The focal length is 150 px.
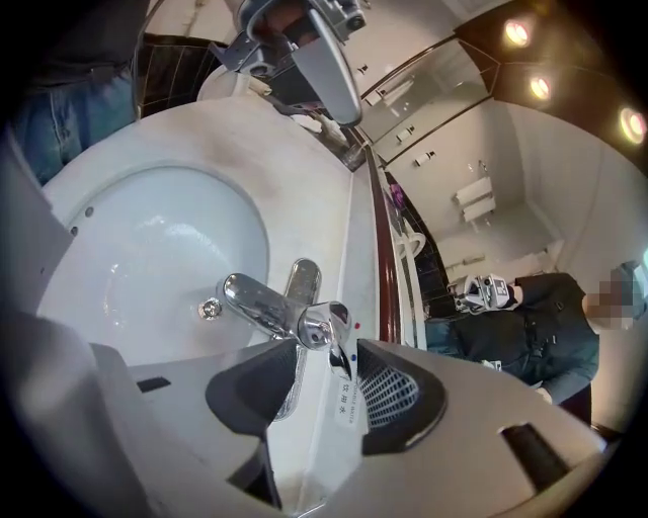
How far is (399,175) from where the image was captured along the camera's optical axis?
1158 mm

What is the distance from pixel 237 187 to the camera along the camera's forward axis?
0.262 metres

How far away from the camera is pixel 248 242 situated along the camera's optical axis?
26.5 centimetres

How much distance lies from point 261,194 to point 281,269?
0.164 m

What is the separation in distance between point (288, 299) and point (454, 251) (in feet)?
6.226

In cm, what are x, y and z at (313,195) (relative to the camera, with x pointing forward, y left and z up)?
(40.4, 3.3, 18.2)

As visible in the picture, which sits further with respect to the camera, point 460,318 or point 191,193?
point 460,318

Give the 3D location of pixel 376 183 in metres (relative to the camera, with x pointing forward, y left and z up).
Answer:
(0.469, -0.171, 0.262)

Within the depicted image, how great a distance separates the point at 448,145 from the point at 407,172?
406mm

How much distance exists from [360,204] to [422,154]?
3.458 ft

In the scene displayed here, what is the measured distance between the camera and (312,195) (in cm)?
40.2

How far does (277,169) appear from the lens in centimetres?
34.8

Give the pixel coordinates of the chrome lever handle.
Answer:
[333, 333]

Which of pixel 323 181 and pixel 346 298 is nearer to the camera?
pixel 346 298

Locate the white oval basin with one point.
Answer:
(131, 252)

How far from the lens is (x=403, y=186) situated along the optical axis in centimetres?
123.1

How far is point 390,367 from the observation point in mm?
68

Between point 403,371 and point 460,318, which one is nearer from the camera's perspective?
point 403,371

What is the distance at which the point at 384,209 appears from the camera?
0.364 m
